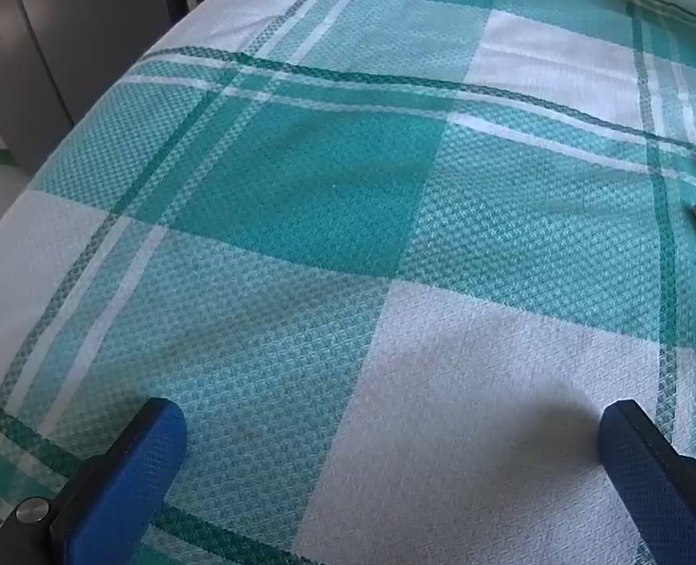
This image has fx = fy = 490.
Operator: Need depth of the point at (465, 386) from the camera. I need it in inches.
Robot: 4.5 in.
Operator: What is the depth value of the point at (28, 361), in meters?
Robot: 0.124 m.
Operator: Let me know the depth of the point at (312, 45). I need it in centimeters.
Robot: 20.5 cm.
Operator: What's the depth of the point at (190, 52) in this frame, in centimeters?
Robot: 21.0 cm.
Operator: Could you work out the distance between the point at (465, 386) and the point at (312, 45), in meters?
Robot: 0.168 m.
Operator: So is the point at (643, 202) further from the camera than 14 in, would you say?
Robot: No.
